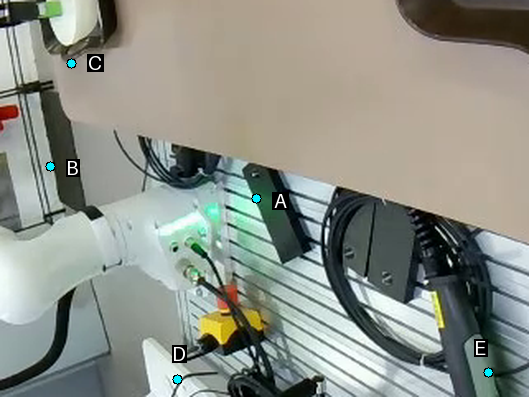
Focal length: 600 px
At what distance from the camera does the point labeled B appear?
roughly 182.9 in

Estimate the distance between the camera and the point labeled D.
roughly 44.7 in

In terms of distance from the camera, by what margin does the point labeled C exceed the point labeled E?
roughly 15.7 in

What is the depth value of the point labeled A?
roughly 33.3 in

